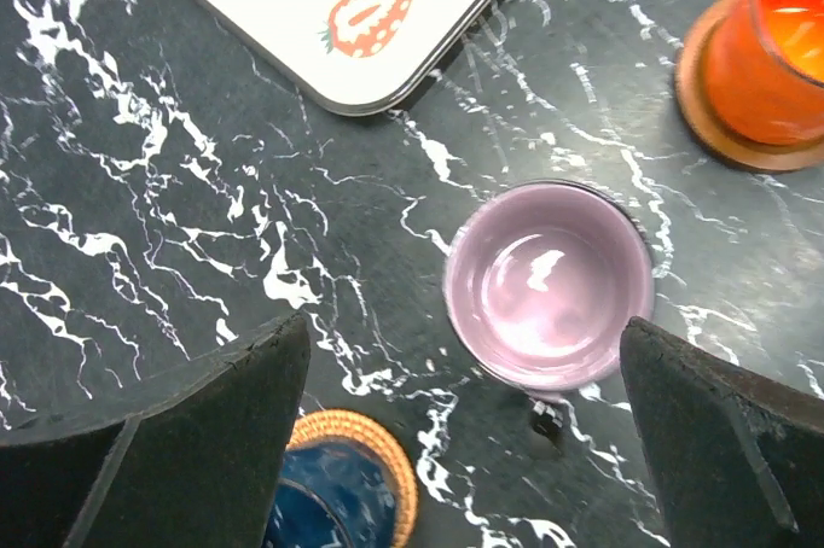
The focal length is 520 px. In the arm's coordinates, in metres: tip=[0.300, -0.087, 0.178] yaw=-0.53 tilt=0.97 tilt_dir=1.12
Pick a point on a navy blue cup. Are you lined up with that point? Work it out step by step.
Navy blue cup: pixel (332, 511)
Where the gripper would land, going straight down: (499, 317)
Error right in the picture ≈ -0.069 m
Error up in the picture ≈ -0.084 m
Picture right, in the arm's axes = (cos(yaw), sin(yaw)) = (cos(-0.53), sin(-0.53)) = (0.863, -0.506)
Picture up, in the arm's axes = (-sin(yaw), cos(yaw)) = (0.506, 0.863)
Move = error right * picture right + error up * picture up = -0.069 * (0.863, -0.506) + (-0.084) * (0.506, 0.863) = (-0.102, -0.038) m
Goal = tip + move = (0.300, -0.087) + (-0.102, -0.038) = (0.198, -0.125) m
Length of the move = sqrt((-0.102)^2 + (-0.038)^2) = 0.109 m
Lined up (within 0.02 m)? 0.109 >= 0.02, so no
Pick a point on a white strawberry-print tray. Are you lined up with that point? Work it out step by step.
White strawberry-print tray: pixel (354, 28)
Where the gripper would land, going straight down: (499, 317)
Error right in the picture ≈ -0.092 m
Error up in the picture ≈ 0.184 m
Picture right, in the arm's axes = (cos(yaw), sin(yaw)) = (cos(-0.53), sin(-0.53)) = (0.863, -0.506)
Picture up, in the arm's axes = (-sin(yaw), cos(yaw)) = (0.506, 0.863)
Move = error right * picture right + error up * picture up = -0.092 * (0.863, -0.506) + 0.184 * (0.506, 0.863) = (0.014, 0.205) m
Goal = tip + move = (0.300, -0.087) + (0.014, 0.205) = (0.314, 0.118) m
Length of the move = sqrt(0.014^2 + 0.205^2) = 0.205 m
Lined up (within 0.02 m)? 0.205 >= 0.02, so no
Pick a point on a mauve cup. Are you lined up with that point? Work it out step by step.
Mauve cup: pixel (546, 285)
Where the gripper would land, going straight down: (499, 317)
Error right in the picture ≈ 0.028 m
Error up in the picture ≈ 0.020 m
Picture right, in the arm's axes = (cos(yaw), sin(yaw)) = (cos(-0.53), sin(-0.53)) = (0.863, -0.506)
Picture up, in the arm's axes = (-sin(yaw), cos(yaw)) = (0.506, 0.863)
Move = error right * picture right + error up * picture up = 0.028 * (0.863, -0.506) + 0.020 * (0.506, 0.863) = (0.034, 0.003) m
Goal = tip + move = (0.300, -0.087) + (0.034, 0.003) = (0.334, -0.084) m
Length of the move = sqrt(0.034^2 + 0.003^2) = 0.034 m
Lined up (within 0.02 m)? 0.034 >= 0.02, so no
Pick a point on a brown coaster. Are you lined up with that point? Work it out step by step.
Brown coaster: pixel (332, 424)
Where the gripper would land, going straight down: (499, 317)
Error right in the picture ≈ -0.100 m
Error up in the picture ≈ -0.064 m
Picture right, in the arm's axes = (cos(yaw), sin(yaw)) = (cos(-0.53), sin(-0.53)) = (0.863, -0.506)
Picture up, in the arm's axes = (-sin(yaw), cos(yaw)) = (0.506, 0.863)
Move = error right * picture right + error up * picture up = -0.100 * (0.863, -0.506) + (-0.064) * (0.506, 0.863) = (-0.119, -0.005) m
Goal = tip + move = (0.300, -0.087) + (-0.119, -0.005) = (0.181, -0.092) m
Length of the move = sqrt((-0.119)^2 + (-0.005)^2) = 0.119 m
Lined up (within 0.02 m)? 0.119 >= 0.02, so no
